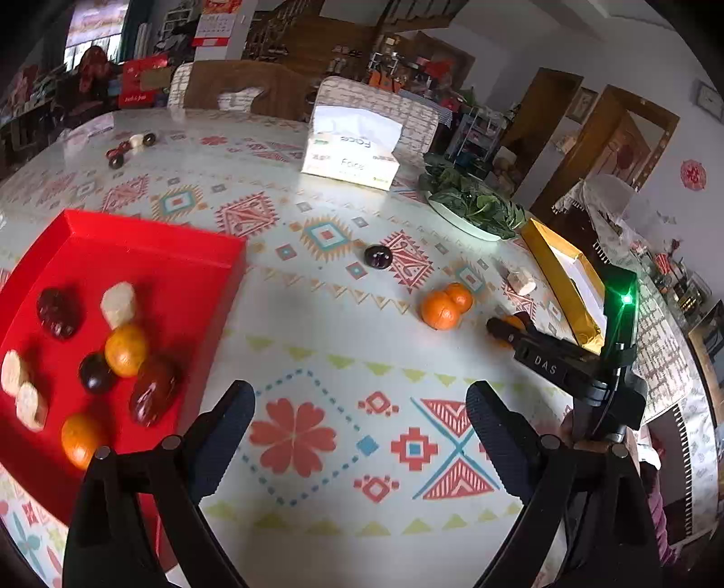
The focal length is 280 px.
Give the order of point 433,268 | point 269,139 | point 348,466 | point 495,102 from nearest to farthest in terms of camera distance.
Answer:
point 348,466 < point 433,268 < point 269,139 < point 495,102

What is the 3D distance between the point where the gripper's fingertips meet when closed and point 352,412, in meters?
0.066

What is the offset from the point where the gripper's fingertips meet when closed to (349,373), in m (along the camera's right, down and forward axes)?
(-0.008, 0.016, 0.071)

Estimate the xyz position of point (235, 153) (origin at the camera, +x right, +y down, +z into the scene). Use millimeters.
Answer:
(-202, -244, 366)

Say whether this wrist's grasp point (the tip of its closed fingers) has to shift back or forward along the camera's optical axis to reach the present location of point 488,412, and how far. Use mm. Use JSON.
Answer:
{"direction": "back", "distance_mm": 42}

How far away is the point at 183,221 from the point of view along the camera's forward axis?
241 mm

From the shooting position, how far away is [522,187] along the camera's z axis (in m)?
2.655

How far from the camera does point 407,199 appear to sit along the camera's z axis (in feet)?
1.396

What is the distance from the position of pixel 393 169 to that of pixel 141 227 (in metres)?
0.343

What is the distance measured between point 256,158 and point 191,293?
0.934 feet

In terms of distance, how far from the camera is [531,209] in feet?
8.137

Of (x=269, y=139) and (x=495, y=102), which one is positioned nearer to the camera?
(x=269, y=139)

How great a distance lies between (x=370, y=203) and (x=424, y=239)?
0.299 ft

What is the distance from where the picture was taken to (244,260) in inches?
8.39

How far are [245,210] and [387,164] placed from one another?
21.7cm

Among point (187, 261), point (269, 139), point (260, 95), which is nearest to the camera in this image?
point (187, 261)

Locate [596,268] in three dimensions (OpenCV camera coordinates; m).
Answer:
(1.365, -0.212, 1.176)

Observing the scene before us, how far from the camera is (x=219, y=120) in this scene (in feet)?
1.488

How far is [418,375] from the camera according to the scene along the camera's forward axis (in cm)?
22.0

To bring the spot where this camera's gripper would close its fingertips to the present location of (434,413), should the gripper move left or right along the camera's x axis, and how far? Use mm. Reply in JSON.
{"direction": "right", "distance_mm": 58}

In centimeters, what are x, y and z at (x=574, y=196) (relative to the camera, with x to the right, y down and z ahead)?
(144.7, -73.2, 136.8)

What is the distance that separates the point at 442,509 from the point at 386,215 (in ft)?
1.126

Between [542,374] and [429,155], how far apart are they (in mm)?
432

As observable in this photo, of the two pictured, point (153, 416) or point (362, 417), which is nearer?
point (153, 416)

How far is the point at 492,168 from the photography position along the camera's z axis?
3.171 m

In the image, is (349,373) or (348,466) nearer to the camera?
(348,466)

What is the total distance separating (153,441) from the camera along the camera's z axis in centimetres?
11.9
